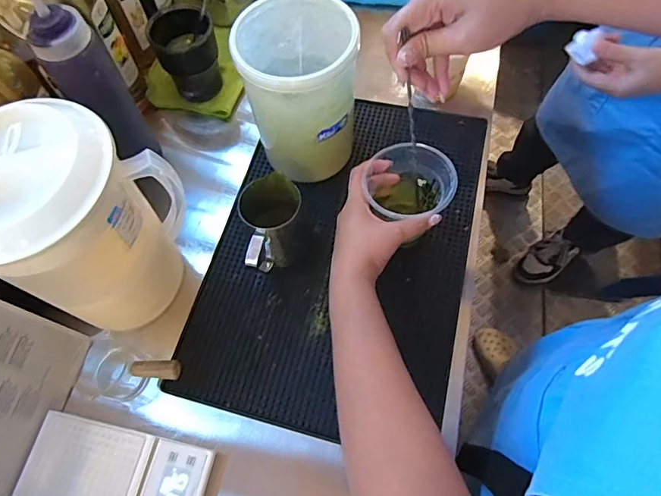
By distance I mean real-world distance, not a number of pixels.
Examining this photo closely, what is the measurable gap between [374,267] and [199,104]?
16.04 inches

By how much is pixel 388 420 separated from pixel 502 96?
1.599 meters

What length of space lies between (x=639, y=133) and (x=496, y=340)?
62.7 cm

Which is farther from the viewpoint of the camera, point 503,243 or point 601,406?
point 503,243

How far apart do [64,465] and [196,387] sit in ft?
0.458

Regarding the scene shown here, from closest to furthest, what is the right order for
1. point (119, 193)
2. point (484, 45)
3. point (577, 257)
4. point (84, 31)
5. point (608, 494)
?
point (608, 494), point (484, 45), point (119, 193), point (84, 31), point (577, 257)

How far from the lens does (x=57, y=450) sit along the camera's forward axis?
445 mm

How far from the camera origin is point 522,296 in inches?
53.07

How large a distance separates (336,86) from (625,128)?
2.062ft

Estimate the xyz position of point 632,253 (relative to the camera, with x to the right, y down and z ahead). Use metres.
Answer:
(0.851, 0.017, 1.343)

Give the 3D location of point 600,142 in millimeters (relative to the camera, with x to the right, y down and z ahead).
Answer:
(516, -201, 908)

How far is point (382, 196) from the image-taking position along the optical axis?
0.537 m

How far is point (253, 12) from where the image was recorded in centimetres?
48.0

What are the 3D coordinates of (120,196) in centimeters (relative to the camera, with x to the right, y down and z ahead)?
(-18.3, -4.4, 39.7)

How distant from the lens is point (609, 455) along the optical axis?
0.187 m

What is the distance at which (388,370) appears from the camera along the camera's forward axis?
1.223ft

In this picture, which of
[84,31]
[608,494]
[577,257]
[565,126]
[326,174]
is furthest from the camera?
[577,257]

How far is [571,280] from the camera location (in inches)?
52.59

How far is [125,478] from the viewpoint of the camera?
0.439 meters

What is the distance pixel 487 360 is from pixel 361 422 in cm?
99.1

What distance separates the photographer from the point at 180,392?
496mm

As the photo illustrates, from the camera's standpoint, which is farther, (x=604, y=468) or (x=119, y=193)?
(x=119, y=193)

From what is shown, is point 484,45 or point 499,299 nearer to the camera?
point 484,45
